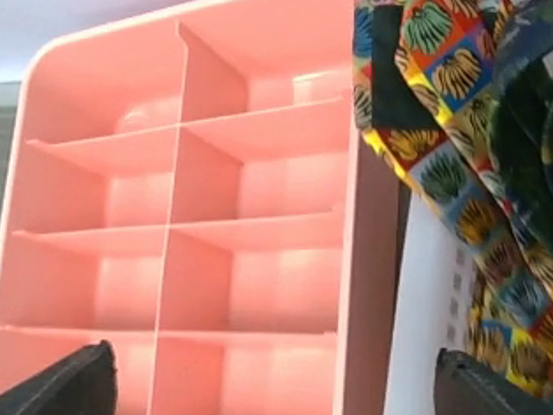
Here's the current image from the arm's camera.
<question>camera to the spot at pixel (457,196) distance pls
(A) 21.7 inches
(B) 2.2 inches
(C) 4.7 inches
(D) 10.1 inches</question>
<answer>D</answer>
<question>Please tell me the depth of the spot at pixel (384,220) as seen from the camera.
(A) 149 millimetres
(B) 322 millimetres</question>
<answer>B</answer>
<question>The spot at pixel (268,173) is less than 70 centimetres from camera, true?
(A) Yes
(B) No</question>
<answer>A</answer>
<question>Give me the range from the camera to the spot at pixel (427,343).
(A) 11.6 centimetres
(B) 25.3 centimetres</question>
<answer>B</answer>
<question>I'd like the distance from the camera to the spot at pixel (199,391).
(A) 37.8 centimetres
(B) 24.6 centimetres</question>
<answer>A</answer>
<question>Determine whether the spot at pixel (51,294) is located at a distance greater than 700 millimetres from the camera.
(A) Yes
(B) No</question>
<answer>B</answer>
